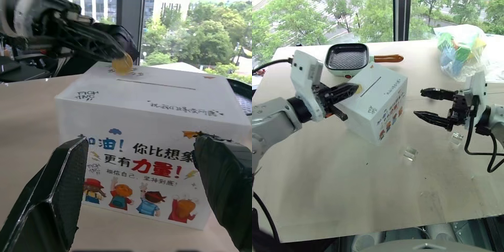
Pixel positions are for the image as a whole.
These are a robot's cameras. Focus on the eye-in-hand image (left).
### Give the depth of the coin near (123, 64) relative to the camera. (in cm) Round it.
Around 24 cm.

